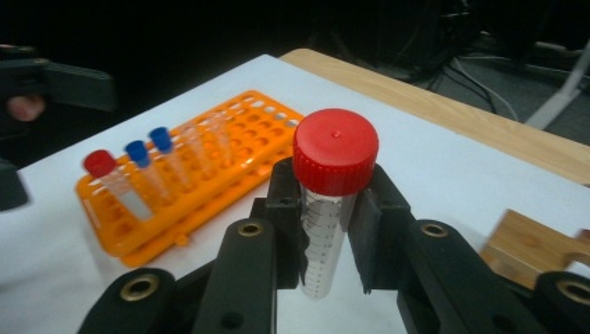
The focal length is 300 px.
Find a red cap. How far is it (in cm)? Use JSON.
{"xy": [334, 141], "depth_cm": 7.5}
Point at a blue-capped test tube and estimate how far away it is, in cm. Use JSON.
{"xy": [135, 149], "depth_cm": 24.0}
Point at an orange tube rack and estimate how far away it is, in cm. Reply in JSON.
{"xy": [260, 121], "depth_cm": 36.3}
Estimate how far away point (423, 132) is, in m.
0.385
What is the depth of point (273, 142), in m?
0.332
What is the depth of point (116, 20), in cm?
85.7
